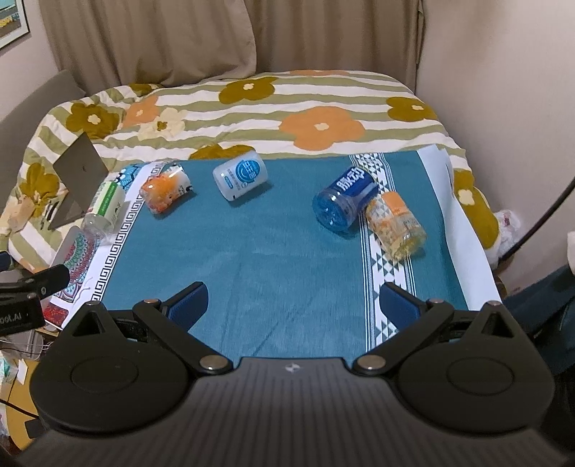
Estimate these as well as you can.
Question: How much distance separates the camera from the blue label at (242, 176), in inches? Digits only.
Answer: 16.2

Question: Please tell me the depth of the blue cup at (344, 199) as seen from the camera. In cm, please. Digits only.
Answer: 35.2

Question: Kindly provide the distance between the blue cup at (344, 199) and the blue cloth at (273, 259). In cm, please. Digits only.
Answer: 12.6

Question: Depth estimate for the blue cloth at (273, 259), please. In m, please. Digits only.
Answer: 0.371

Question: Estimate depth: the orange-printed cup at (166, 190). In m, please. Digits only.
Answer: 0.417

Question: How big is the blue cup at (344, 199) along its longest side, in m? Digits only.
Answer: 0.102

